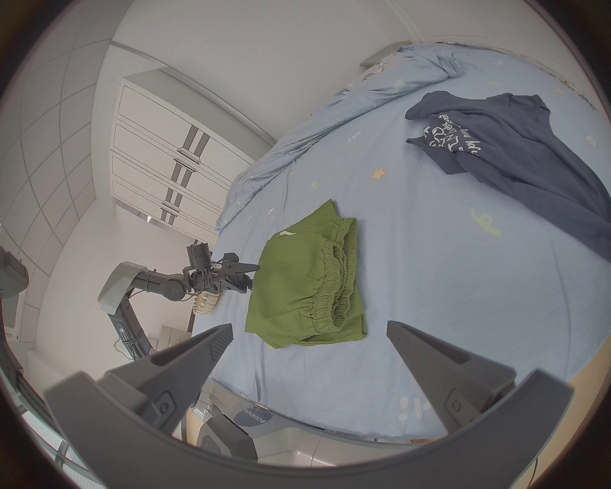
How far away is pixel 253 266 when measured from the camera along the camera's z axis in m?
0.353

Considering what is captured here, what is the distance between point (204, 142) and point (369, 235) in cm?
151.0

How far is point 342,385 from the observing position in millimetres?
194

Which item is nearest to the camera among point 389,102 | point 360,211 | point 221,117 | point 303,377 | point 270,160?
point 303,377

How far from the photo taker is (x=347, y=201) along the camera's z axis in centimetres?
35.8

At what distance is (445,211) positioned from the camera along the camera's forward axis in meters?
0.196

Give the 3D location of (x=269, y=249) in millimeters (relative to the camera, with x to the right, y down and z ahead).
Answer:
(-91, 9, 413)

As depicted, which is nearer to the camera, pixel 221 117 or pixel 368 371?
pixel 368 371

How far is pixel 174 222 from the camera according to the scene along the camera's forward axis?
72.41 inches

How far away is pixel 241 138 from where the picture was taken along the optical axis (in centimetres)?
126.7

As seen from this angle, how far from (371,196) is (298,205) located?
255 mm

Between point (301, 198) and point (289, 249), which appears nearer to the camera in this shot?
point (289, 249)

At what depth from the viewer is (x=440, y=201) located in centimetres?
20.6

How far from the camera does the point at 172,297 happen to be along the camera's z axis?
0.344m

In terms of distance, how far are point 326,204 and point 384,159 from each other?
0.169m

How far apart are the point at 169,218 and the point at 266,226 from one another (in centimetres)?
202.3

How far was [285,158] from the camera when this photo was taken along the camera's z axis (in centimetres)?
75.3

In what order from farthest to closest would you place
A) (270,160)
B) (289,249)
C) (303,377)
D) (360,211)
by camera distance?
(270,160) > (289,249) > (360,211) > (303,377)

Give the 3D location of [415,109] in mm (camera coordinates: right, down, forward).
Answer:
(252, -310, 266)

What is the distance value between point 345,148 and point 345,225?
1.041 feet

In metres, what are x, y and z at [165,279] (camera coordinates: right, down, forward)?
(-0.353, 0.086, 0.336)

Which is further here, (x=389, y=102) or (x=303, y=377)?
(x=389, y=102)

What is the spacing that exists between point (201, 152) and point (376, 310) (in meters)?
1.644
